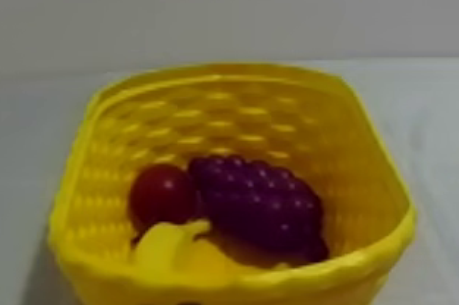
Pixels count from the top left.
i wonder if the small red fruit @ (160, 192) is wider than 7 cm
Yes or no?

no

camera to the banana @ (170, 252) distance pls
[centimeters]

37.4

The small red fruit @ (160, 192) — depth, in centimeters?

41.2

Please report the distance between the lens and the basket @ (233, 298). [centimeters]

23.1

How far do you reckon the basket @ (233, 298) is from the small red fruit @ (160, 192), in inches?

7.4

